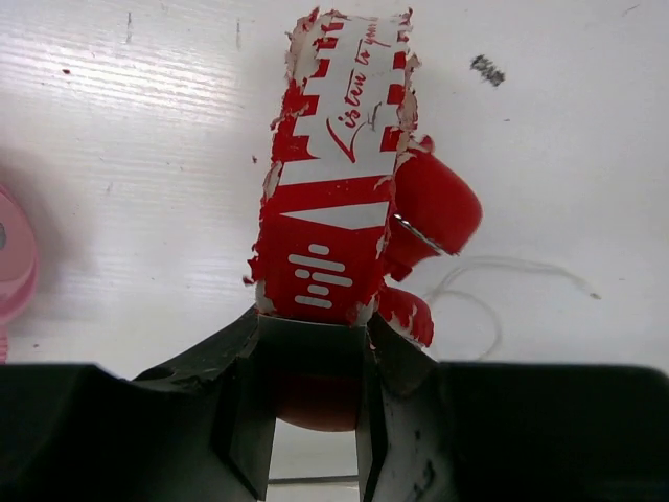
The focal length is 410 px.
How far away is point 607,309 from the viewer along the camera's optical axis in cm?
39.2

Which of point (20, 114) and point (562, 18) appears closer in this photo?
point (20, 114)

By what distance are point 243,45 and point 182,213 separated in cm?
11.9

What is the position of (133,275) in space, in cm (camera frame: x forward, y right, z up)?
(30.0, -14.8, -1.5)

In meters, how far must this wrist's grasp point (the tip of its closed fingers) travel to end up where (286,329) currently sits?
0.05

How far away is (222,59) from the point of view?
0.852 ft

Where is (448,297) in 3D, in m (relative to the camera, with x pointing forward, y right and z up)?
(0.355, 0.099, -0.037)

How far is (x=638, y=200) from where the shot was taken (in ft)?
1.16

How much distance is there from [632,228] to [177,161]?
0.39 meters

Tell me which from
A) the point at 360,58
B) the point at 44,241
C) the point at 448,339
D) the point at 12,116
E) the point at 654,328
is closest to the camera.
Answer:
the point at 360,58

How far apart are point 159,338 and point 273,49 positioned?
8.99 inches

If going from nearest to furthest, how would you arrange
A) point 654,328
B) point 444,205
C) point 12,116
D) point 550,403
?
point 550,403, point 444,205, point 12,116, point 654,328

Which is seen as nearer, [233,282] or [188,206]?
[188,206]

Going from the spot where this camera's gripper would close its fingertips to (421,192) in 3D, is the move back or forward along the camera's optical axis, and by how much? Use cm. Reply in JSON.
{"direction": "back", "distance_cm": 2.0}

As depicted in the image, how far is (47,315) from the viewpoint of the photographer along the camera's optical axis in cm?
29.9

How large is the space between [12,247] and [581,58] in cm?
40.0

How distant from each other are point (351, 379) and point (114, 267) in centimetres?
25.2

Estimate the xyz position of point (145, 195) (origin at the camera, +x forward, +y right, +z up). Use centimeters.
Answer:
(28.1, -13.0, 4.1)

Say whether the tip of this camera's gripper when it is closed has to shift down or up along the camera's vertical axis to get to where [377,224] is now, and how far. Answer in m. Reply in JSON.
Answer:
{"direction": "up", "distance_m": 0.023}

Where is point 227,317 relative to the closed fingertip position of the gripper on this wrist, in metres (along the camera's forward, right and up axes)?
(0.175, -0.079, -0.033)

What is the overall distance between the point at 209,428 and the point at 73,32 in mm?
274

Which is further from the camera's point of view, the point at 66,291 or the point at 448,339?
the point at 448,339

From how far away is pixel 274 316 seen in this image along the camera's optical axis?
0.334ft

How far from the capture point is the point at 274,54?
10.40 inches

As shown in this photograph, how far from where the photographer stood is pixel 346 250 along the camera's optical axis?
91 millimetres

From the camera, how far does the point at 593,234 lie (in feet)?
1.18

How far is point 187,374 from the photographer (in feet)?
0.24
